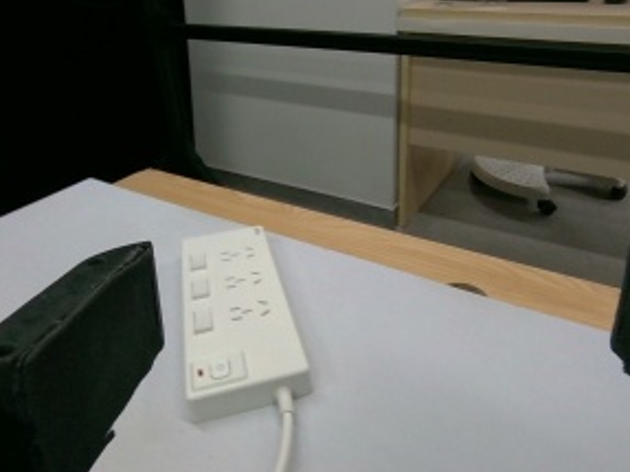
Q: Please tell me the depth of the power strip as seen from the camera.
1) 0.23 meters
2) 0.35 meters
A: 2)
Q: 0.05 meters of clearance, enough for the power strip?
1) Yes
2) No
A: 2)
